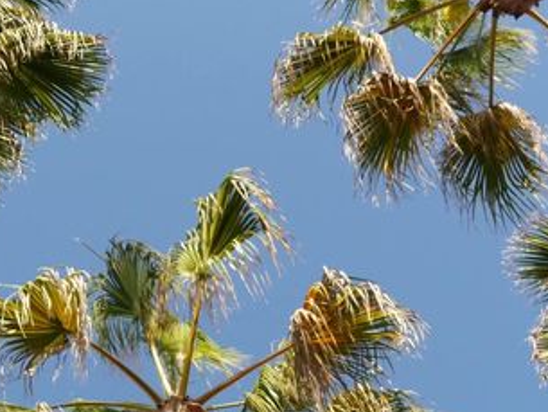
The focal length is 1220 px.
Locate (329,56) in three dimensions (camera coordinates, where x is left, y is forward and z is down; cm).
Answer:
(-46, 1029, -125)

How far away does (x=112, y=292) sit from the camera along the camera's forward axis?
9.84m

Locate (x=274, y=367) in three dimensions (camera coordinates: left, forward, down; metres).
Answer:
(0.00, 10.18, 1.34)

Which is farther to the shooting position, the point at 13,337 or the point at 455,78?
the point at 455,78

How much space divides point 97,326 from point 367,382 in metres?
2.49

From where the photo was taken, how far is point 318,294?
27.1ft

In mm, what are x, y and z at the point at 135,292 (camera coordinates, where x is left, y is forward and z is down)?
(1108, 9729, 693)

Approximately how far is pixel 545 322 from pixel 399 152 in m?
2.10

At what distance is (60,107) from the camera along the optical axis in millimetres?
10699

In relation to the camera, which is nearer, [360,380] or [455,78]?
[360,380]

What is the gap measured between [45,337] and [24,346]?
19 centimetres

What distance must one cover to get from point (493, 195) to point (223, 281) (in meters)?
2.66

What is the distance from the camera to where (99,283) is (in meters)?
9.85

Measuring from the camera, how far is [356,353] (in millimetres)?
8299

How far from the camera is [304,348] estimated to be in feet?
26.7

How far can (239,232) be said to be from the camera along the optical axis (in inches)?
367

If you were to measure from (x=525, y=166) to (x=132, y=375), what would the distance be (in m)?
3.80

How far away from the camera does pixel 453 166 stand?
1058 centimetres

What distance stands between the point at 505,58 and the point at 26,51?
181 inches

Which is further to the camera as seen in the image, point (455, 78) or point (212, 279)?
point (455, 78)

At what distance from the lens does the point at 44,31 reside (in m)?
10.4
